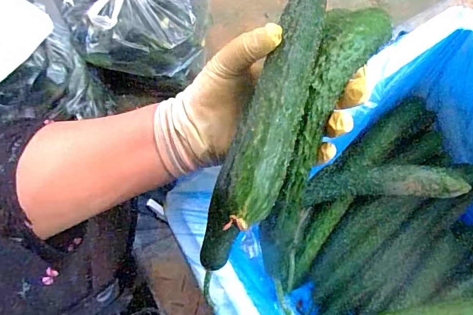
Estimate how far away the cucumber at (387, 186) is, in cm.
46.8
